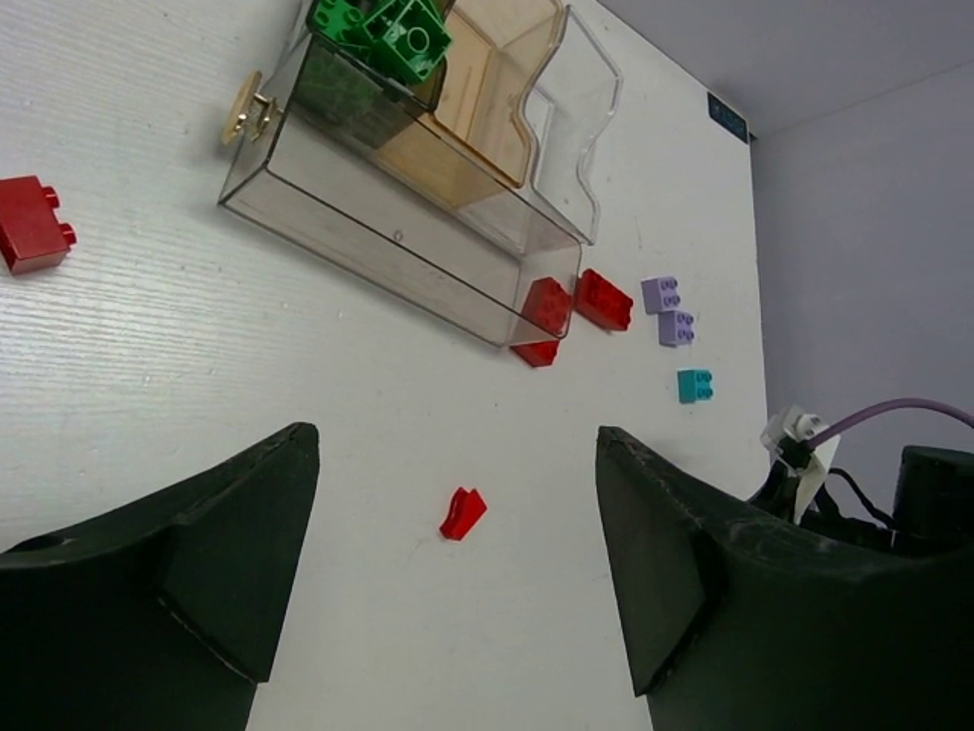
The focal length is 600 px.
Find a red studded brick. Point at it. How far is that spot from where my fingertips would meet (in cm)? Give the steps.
Where the fingertips would meet: pixel (454, 438), depth ≈ 14.9 cm
Red studded brick: pixel (31, 224), depth ≈ 23.9 cm
Forward = object depth - fingertip depth = 23.9 - 14.9 = 9.0 cm
Right of the fingertips ≈ -17.5 cm
Down from the fingertips ≈ -7.6 cm
Total distance = √(forward² + right² + down²) = √(9.0² + (-17.5)² + (-7.6)²) = 21.1 cm
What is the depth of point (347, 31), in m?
0.349
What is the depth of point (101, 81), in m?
0.288
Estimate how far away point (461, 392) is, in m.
0.424
